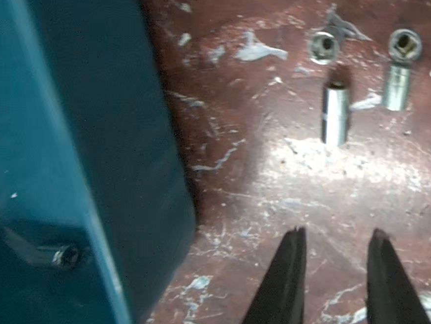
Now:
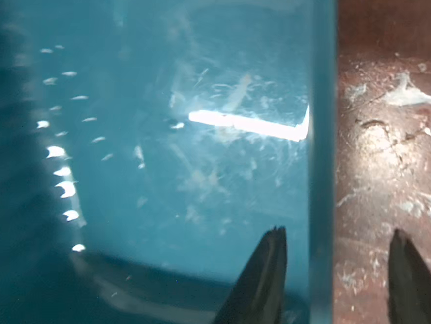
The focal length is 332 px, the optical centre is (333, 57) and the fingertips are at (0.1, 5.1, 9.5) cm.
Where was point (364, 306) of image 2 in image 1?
[265, 260]
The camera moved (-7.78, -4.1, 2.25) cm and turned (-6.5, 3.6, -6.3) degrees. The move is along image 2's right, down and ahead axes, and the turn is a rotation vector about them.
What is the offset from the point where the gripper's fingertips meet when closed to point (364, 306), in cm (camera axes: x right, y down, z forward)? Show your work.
Same point in image 1: (265, 260)
Lens distortion: small
Without the rotation = (265, 260) rotated by (6.5, -3.6, 6.3) degrees = (229, 205)
Shift in x = 229 − 364 = -135 px
Pixels from centre = 229 − 333 = -104 px
Depth = (focal length × move right − pixels from centre × move ahead) ÷ shift = (332 × (-7.78) − (-104) × 2.25) ÷ (-135) = (-2582.96 − (-234)) ÷ (-135) = -2348.96 ÷ (-135) = 17.4 cm
Right of the camera ≈ 1.6 cm
Down from the camera ≈ 12.2 cm
Offset = (right, down, depth) − fingertips = (1.6, 12.2, 17.4) − (0.1, 5.1, 9.5) = (1.5, 7.1, 7.9) cm
Between the fingers? no
